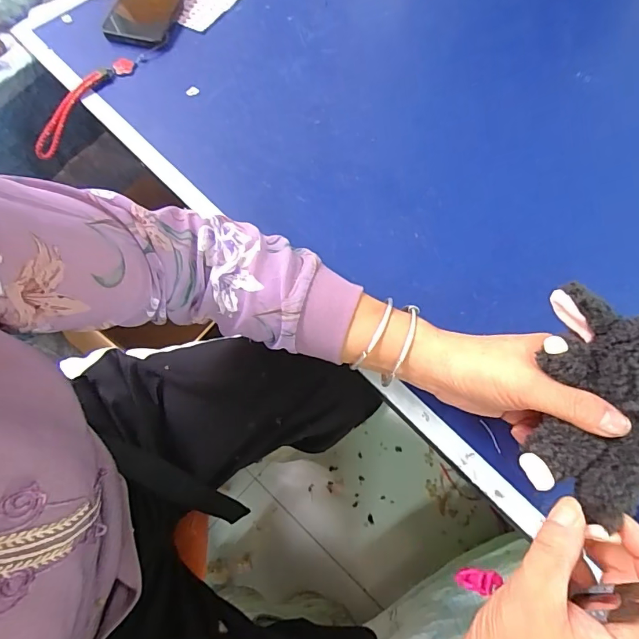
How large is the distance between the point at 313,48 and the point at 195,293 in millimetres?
368

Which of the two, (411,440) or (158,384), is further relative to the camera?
(411,440)

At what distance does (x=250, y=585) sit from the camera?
776mm

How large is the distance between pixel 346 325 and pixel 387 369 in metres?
0.049

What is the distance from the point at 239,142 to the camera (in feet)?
1.560

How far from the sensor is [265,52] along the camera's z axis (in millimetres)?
523

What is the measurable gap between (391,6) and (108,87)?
35.4cm

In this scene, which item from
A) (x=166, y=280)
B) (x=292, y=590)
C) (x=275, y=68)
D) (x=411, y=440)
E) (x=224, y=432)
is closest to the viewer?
(x=166, y=280)

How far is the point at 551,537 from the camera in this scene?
24.9 centimetres

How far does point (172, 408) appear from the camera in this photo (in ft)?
1.515

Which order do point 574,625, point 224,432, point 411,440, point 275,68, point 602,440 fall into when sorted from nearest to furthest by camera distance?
point 574,625 → point 602,440 → point 224,432 → point 275,68 → point 411,440

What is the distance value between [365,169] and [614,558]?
15.14 inches

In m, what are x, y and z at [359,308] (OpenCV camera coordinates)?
(0.031, -0.008, 0.339)

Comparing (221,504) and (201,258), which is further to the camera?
(221,504)

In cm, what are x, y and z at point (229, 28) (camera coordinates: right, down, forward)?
(-11.1, -35.8, 53.7)

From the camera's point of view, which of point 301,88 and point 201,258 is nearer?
point 201,258

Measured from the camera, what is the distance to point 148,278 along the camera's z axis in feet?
1.041

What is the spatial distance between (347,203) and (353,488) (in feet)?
1.987

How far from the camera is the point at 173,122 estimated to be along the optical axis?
0.486 metres

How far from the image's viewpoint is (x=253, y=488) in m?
0.845

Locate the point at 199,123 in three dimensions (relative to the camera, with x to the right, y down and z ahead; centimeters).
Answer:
(-13.3, -21.6, 48.3)

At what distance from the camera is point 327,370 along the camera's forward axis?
1.463 ft

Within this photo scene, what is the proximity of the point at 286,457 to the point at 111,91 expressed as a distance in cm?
67.5
